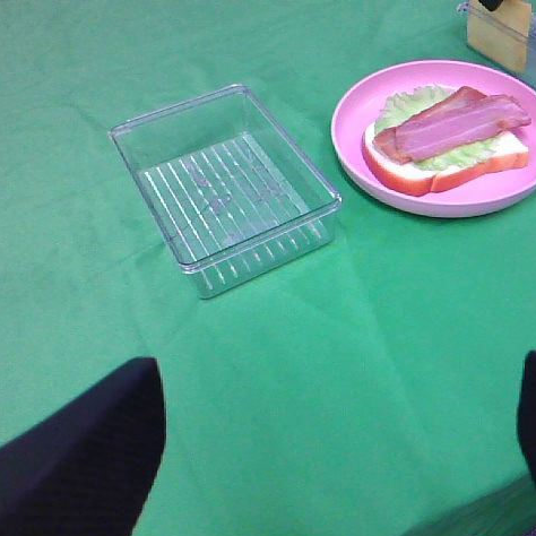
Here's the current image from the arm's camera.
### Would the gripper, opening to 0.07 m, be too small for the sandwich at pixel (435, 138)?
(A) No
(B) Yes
B

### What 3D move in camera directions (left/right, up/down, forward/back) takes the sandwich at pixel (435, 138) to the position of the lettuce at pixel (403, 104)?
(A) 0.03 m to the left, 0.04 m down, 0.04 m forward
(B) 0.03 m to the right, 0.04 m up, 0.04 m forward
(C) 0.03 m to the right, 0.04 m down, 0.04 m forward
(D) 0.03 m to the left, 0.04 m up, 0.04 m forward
D

